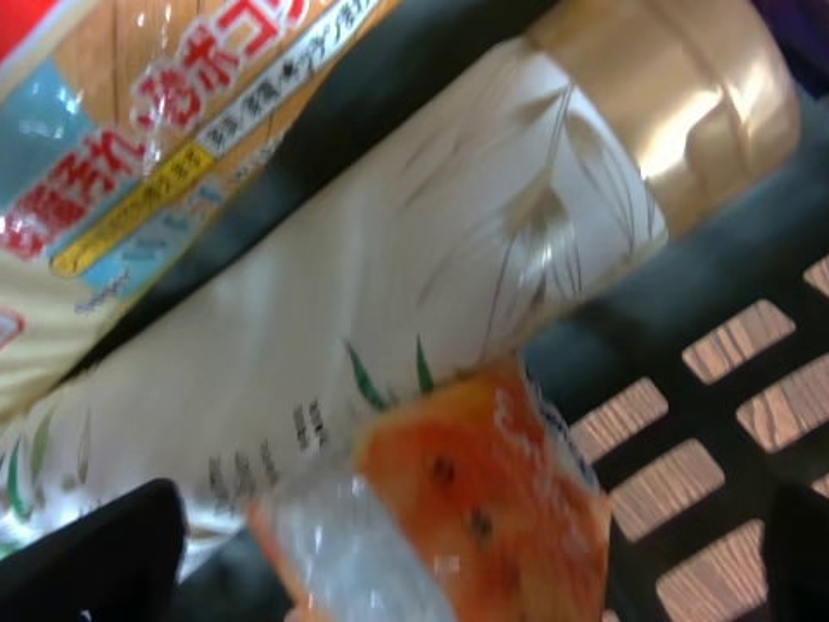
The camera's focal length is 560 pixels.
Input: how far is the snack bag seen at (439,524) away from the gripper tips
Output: 23mm
